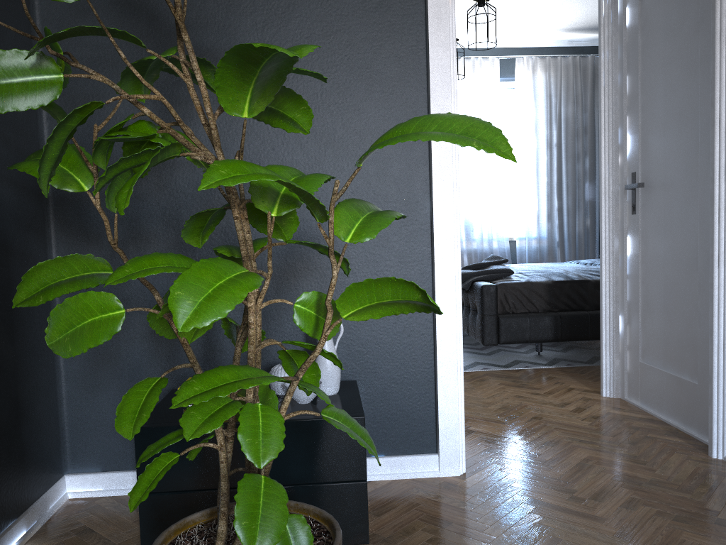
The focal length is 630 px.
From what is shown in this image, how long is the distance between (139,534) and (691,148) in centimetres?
258

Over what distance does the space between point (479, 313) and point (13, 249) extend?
2895mm

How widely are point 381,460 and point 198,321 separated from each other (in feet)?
5.01

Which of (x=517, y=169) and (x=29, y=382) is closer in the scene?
(x=29, y=382)

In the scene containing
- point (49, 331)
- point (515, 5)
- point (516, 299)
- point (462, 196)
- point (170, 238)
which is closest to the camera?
point (49, 331)

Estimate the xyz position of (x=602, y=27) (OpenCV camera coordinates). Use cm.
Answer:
(123, -131, 323)

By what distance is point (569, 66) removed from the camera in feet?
22.4

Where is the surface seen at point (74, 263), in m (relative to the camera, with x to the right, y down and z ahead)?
(-0.62, -0.04, 1.36)

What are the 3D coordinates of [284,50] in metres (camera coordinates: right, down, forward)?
(-0.12, -0.36, 0.98)

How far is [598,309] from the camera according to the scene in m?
4.27

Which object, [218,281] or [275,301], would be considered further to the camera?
[275,301]

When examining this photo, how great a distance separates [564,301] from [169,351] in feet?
9.35

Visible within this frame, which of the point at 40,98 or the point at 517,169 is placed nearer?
the point at 40,98

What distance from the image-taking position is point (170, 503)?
178cm

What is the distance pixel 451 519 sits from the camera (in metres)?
1.99

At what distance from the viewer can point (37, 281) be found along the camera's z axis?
1347 mm

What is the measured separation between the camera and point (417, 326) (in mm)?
2328

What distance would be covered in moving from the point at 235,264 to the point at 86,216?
1.38 m

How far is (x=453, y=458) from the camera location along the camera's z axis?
233 centimetres

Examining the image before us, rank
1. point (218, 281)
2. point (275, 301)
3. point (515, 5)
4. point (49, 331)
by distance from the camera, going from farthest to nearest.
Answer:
point (515, 5), point (275, 301), point (49, 331), point (218, 281)

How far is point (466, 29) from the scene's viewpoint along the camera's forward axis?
6.51 meters

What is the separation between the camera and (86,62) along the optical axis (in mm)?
2186

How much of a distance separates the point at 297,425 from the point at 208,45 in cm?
135
